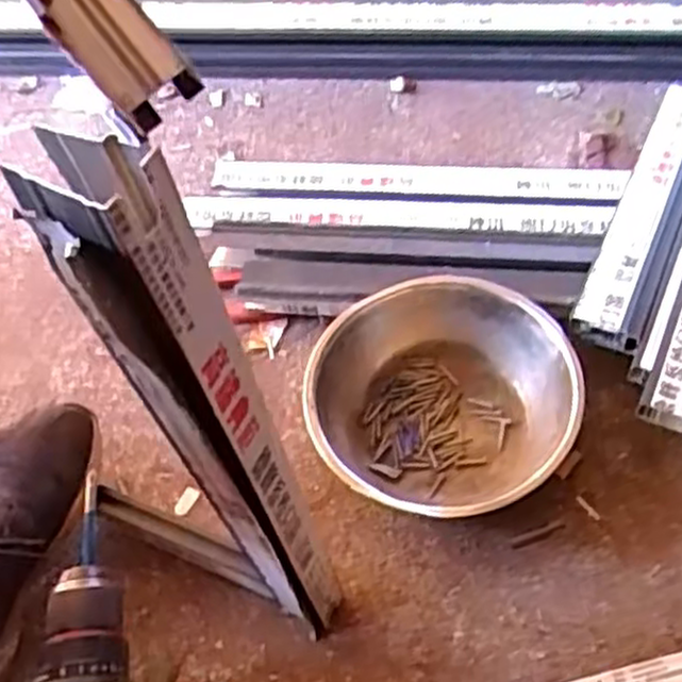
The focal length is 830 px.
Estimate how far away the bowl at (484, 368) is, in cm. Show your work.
Endpoints: (300, 396), (585, 396)
Physical span: about 25.8 cm
Span in pixels = 585 - 300 = 285 px
Depth = focal length * physical span / span in pixels = 830 * 25.8 / 285 = 75.1 cm
